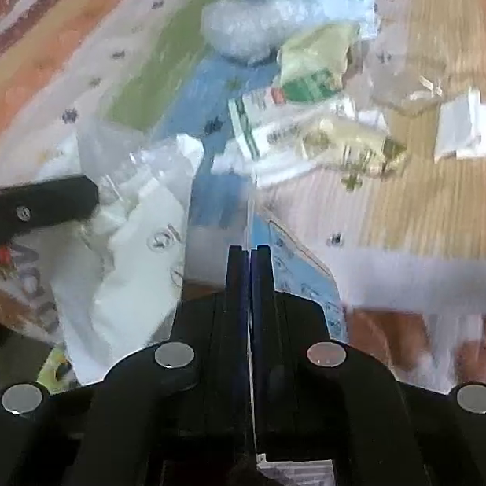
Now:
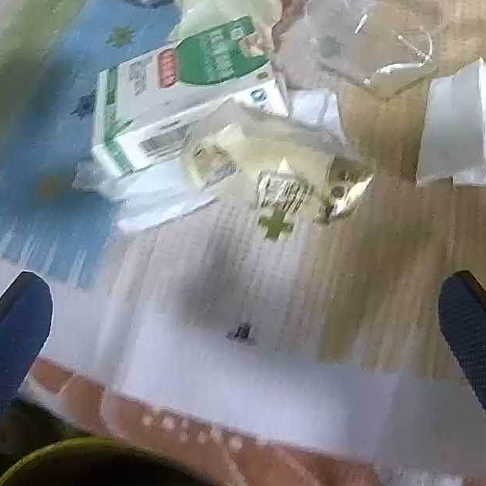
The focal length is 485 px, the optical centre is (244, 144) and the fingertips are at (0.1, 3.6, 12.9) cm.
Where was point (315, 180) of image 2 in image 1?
[376, 150]
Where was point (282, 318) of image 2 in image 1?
[360, 230]
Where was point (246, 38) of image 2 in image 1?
[327, 81]
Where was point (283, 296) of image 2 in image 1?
[360, 218]
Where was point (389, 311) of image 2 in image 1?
[423, 225]
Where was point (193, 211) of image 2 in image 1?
[301, 173]
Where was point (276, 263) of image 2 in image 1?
[354, 201]
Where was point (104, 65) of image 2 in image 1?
[226, 98]
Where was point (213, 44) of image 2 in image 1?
[307, 83]
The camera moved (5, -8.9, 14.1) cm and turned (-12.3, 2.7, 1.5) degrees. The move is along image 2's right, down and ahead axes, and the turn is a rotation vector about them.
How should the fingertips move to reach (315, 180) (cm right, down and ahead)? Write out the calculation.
Same point in image 1: (376, 150)
Lens distortion: small
Without the rotation = (376, 150) rotated by (12.3, -2.7, -1.5) degrees = (353, 42)
Shift in y = 42 - 180 = -138 px
Pixels from centre = 42 - 144 = -102 px
Depth = (focal length · move down - pixels from centre · move ahead) / shift = (485 · (-8.9) - (-102) · 14.1) / (-138) = (-4316.5 - (-1438.2)) / (-138) = -2878.3 / (-138) = 20.9 cm
Right of the camera = (x - centre x) · depth / focal length = (315 - 244) · 20.9 / 485 = 3.1 cm
Down from the camera = (y - centre y) · depth / focal length = (180 - 144) · 20.9 / 485 = 1.6 cm
Offset = (right, down, depth) - fingertips = (3.1, 1.6, 20.9) - (0.1, 3.6, 12.9) = (3.0, -2.0, 8.0) cm
Between the fingers? no
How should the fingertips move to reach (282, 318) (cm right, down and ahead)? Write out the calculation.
Same point in image 1: (360, 230)
Lens distortion: small
Without the rotation = (360, 230) rotated by (12.3, -2.7, -1.5) degrees = (335, 122)
Shift in y = 122 - 318 = -196 px
Pixels from centre = 122 - 144 = -22 px
Depth = (focal length · move down - pixels from centre · move ahead) / shift = (485 · (-8.9) - (-22) · 14.1) / (-196) = (-4316.5 - (-310.2)) / (-196) = -4006.3 / (-196) = 20.4 cm
Right of the camera ≈ 1.7 cm
Down from the camera ≈ 7.8 cm
Offset = (right, down, depth) - fingertips = (1.7, 7.8, 20.4) - (0.1, 3.6, 12.9) = (1.6, 4.2, 7.5) cm
Between the fingers? no
